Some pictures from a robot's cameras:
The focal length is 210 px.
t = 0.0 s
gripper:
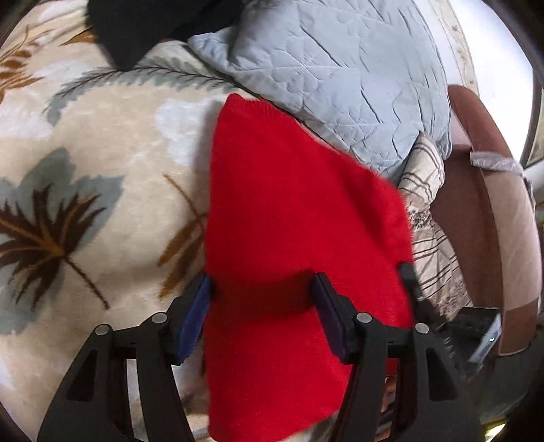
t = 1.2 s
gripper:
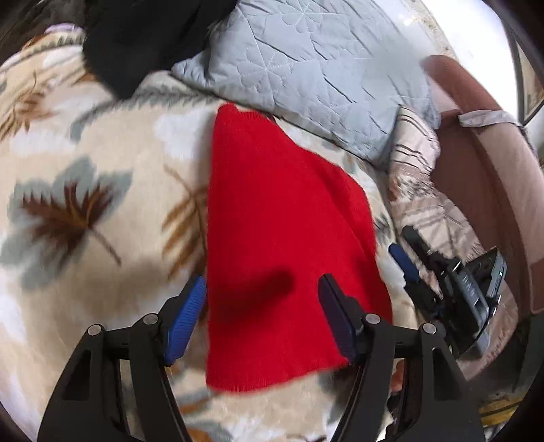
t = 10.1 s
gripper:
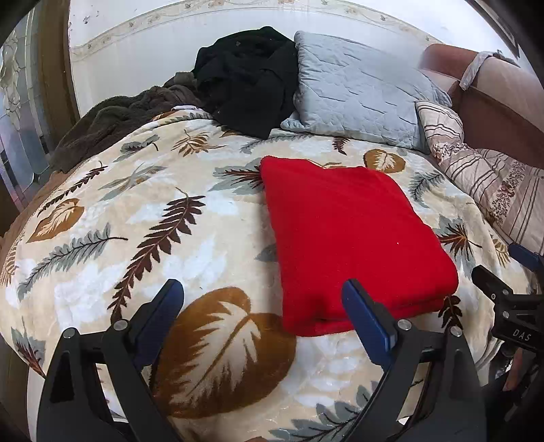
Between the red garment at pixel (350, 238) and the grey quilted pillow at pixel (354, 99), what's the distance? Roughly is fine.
Somewhere around 509 millimeters.
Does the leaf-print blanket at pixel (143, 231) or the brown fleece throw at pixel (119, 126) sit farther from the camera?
The brown fleece throw is further away.
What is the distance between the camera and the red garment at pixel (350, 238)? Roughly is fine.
Estimated at 175 millimeters.
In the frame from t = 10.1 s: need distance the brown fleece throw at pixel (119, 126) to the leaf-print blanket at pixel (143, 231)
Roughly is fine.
About 529 millimeters, straight-line.
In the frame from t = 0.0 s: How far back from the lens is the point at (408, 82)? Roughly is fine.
The camera is 244 millimeters from the point at (408, 82).
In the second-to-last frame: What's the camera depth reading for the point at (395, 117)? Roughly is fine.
Roughly 371 millimeters from the viewpoint.
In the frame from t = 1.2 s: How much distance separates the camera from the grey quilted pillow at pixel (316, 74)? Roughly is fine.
Maybe 270 millimeters.
